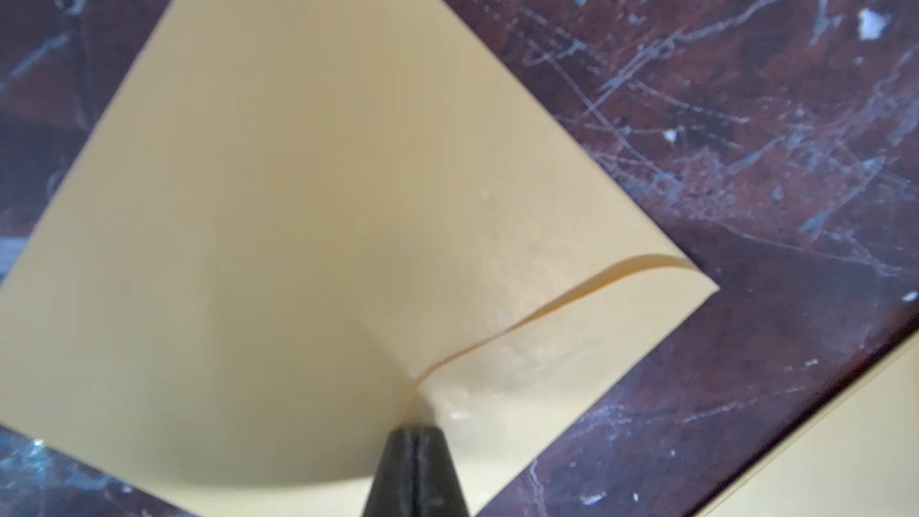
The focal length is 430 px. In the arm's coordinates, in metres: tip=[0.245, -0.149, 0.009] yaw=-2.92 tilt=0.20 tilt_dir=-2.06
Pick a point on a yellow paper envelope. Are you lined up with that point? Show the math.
Yellow paper envelope: pixel (327, 210)
Where the gripper would land: (415, 442)
Offset right in the image ~ -0.016 m
Offset up in the image ~ 0.053 m
Image right, in the arm's axes = (cos(yaw), sin(yaw)) = (cos(-2.92), sin(-2.92)) = (-0.976, -0.220)
Image up, in the arm's axes = (-sin(yaw), cos(yaw)) = (0.220, -0.976)
Move = offset right * image right + offset up * image up = -0.016 * (-0.976, -0.220) + 0.053 * (0.220, -0.976) = (0.027, -0.048) m
New position = tip + move = (0.245, -0.149) + (0.027, -0.048) = (0.272, -0.197) m
Distance to move = sqrt(0.027**2 + (-0.048)**2) = 0.055 m
Lined up (within 0.02 m)? 0.055 >= 0.02, so no
